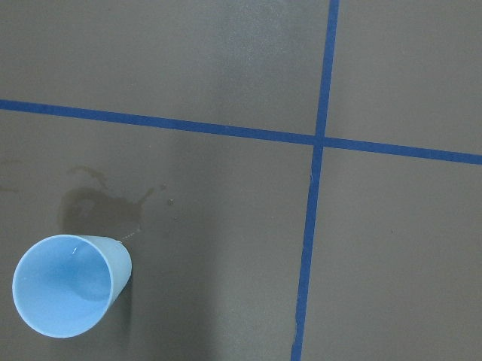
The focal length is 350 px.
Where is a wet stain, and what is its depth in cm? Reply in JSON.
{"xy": [89, 210], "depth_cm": 34.7}
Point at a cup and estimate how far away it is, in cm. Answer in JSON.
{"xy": [69, 277], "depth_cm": 32.7}
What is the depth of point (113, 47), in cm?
35.4
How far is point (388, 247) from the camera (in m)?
0.350
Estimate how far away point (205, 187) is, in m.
0.349
